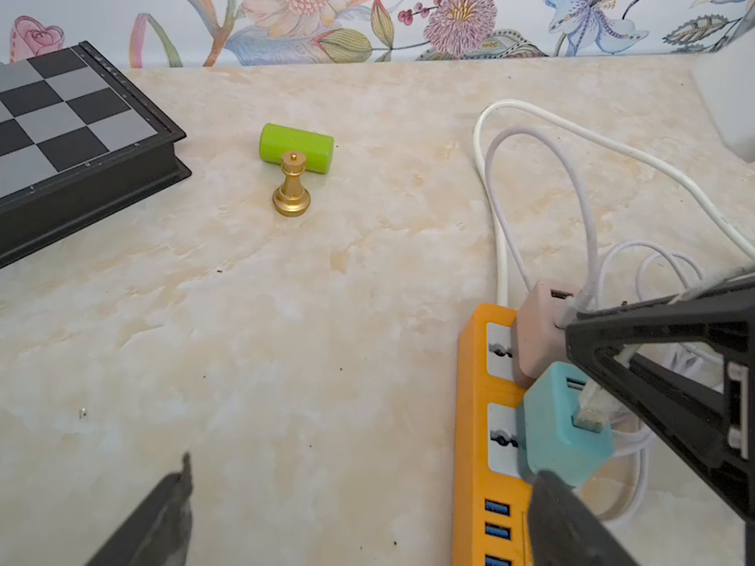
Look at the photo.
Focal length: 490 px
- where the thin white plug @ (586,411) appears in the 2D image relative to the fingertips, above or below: above
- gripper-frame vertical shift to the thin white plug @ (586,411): down: 0.072 meters
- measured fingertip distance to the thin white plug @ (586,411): 0.149 meters
